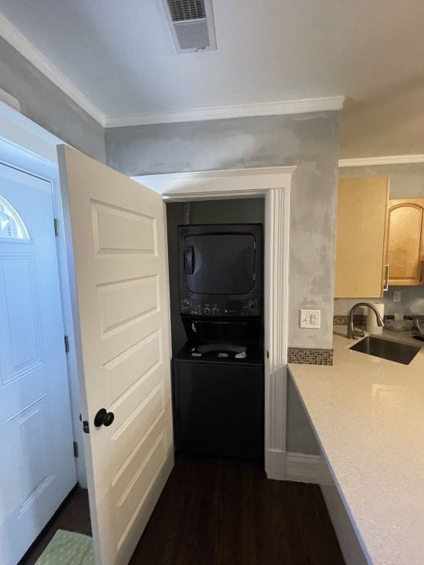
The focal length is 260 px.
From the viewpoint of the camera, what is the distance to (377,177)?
1830 millimetres

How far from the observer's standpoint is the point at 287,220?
1.55 meters

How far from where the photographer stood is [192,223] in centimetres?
260

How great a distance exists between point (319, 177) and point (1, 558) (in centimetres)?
249

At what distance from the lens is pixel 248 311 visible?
1.97 metres

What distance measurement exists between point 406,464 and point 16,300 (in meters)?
1.76

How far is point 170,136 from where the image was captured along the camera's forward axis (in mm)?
1636

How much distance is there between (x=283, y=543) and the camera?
1.40 m

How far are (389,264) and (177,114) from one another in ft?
6.61

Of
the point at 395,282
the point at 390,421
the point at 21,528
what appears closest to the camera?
the point at 390,421

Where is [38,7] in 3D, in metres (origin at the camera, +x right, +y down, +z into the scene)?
(-0.60, -0.95, 0.91)

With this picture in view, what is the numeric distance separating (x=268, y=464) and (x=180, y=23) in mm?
2399

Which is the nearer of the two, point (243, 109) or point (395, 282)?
point (243, 109)

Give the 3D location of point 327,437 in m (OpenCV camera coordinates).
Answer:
(0.45, 0.60, 1.02)

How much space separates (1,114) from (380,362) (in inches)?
91.8

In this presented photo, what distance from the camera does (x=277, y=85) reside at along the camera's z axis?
1355 millimetres

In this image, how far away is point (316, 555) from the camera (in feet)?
4.38

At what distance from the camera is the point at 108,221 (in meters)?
1.14

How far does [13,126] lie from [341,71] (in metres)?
1.47

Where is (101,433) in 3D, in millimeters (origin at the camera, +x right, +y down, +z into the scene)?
(-454, 622, 1077)

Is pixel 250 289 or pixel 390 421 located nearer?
pixel 390 421

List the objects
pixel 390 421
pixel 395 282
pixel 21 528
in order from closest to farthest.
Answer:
pixel 390 421, pixel 21 528, pixel 395 282

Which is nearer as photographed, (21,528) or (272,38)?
(272,38)
